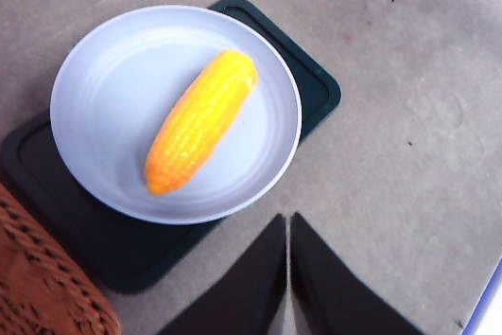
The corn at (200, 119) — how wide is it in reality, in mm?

46 millimeters.

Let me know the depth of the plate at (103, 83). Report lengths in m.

0.370 meters.

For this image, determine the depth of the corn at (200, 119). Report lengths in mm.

342 millimeters.

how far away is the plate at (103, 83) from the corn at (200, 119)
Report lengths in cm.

9.8 centimeters.

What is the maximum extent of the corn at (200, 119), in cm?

14.2 centimeters.

